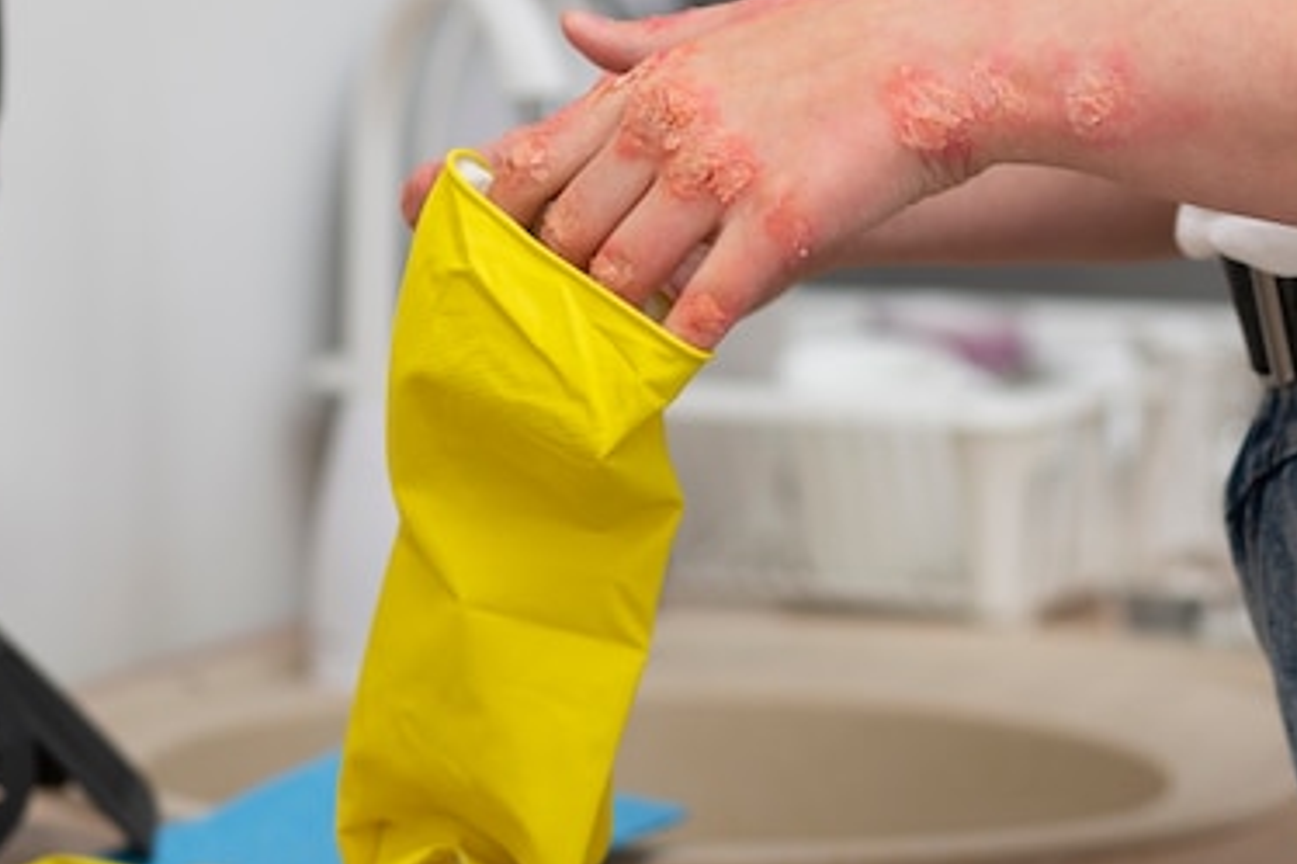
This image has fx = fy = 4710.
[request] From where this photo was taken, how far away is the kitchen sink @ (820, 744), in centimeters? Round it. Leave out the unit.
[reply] 212
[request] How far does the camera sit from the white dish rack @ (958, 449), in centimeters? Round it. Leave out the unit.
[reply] 225
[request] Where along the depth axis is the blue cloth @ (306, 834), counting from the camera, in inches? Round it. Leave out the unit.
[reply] 70
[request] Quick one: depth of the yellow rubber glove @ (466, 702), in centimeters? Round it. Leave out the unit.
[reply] 144
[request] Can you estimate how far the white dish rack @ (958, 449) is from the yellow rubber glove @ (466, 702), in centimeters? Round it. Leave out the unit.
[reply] 85
